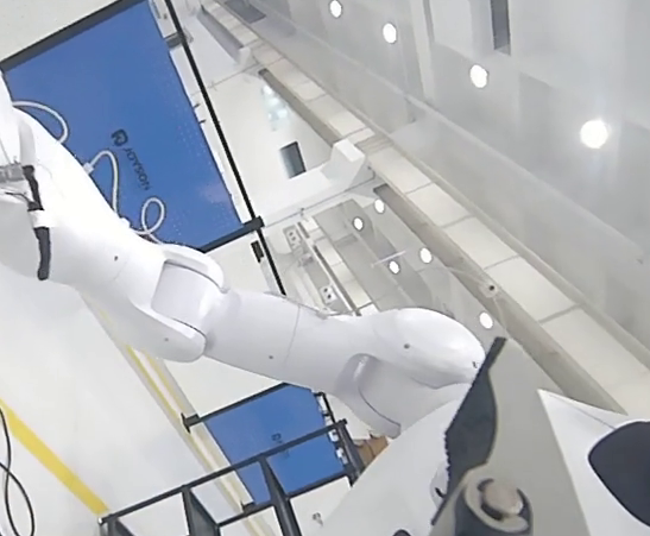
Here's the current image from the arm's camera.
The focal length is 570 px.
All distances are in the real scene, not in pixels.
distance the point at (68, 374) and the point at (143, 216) 107.0 cm.
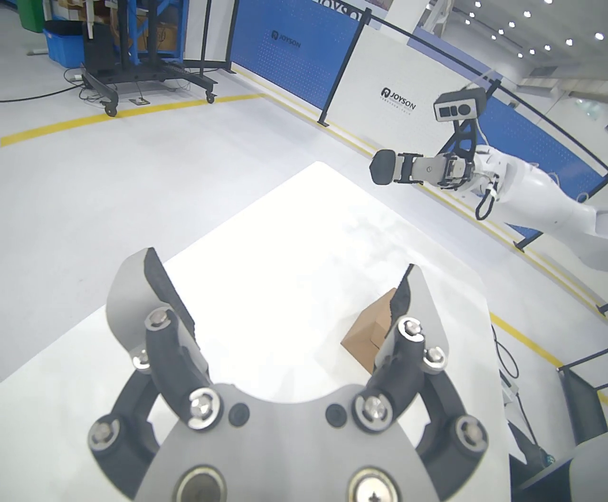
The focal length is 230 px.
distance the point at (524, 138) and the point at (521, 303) 152.1 cm.
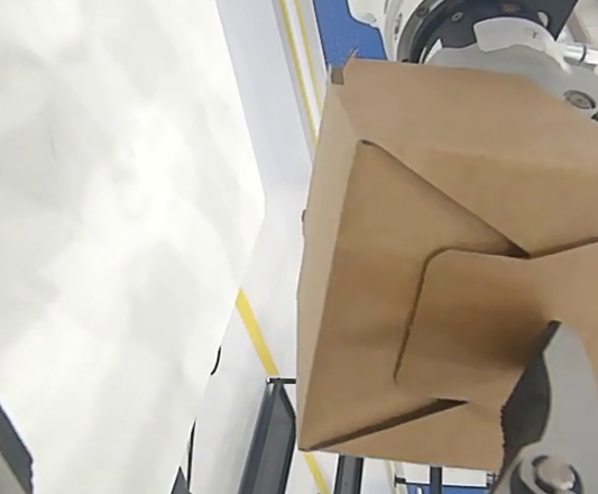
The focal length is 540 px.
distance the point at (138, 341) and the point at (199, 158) 21.2 cm.
